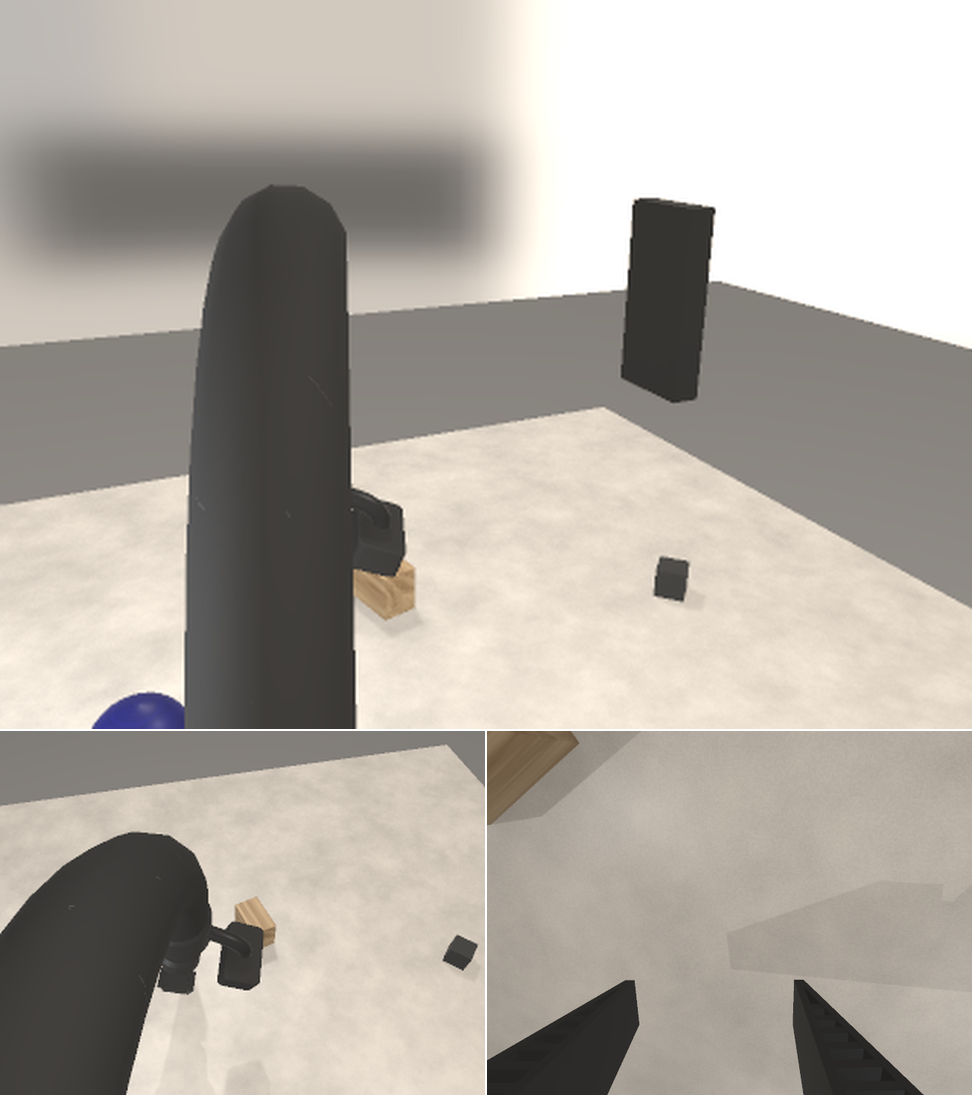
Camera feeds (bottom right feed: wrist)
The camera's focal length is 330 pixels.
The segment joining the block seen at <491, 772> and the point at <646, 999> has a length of 10.0 centimeters.
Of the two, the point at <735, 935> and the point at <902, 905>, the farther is the point at <735, 935>.
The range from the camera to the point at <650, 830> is 12.2 centimeters.
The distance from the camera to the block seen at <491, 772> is 10.4 centimeters.
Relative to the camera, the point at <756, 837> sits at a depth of 11.4 centimeters.
